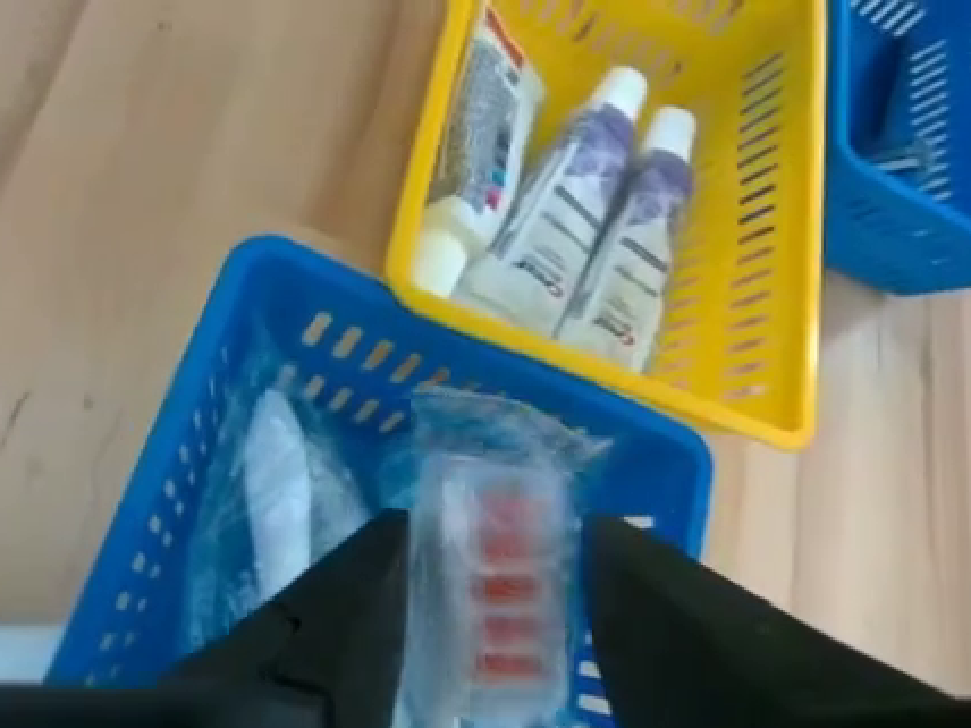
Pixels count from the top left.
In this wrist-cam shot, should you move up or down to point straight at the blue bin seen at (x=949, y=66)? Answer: up
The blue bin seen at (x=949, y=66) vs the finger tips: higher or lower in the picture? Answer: higher
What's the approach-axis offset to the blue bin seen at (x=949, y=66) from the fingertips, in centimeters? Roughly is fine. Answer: approx. 25 cm
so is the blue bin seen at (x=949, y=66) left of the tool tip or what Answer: nope
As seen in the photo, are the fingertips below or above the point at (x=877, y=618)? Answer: above
